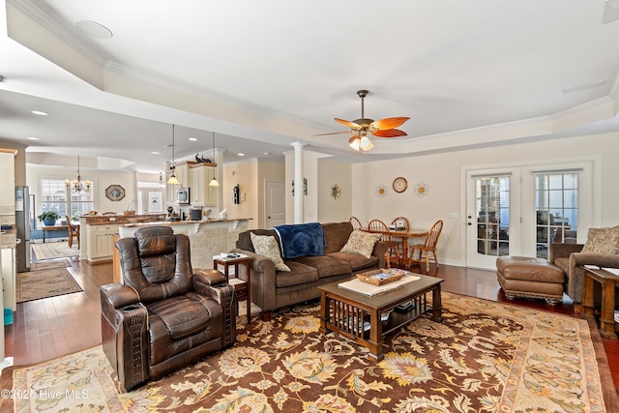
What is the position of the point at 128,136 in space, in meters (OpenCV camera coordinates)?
(-3.43, -1.32, 5.50)

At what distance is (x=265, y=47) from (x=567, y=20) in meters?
2.30

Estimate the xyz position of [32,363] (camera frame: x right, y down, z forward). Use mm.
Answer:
(-2299, 1300, 2414)

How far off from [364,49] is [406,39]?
0.35 metres

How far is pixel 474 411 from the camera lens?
1.84 meters

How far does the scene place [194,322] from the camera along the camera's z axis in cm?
231

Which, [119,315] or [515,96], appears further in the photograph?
[515,96]

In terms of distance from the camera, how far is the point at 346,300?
265cm

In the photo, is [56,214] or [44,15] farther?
[56,214]

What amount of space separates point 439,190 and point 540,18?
4358 millimetres

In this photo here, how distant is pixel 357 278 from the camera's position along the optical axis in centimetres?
319

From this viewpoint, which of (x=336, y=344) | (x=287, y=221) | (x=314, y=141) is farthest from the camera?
(x=287, y=221)

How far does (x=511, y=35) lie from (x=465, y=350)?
2656 mm

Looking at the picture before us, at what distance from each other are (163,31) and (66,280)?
4.82 meters

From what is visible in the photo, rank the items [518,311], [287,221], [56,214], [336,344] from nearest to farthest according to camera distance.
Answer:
[336,344] → [518,311] → [287,221] → [56,214]

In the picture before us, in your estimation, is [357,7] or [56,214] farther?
[56,214]

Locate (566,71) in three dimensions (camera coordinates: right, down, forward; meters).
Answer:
(2.59, -1.36, 2.93)

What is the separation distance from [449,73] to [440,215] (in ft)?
12.7

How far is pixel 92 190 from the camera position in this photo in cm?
1054

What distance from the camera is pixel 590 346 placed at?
102 inches

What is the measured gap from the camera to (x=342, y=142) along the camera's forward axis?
5.61 meters

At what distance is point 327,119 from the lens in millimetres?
4574

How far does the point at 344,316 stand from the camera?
279 cm
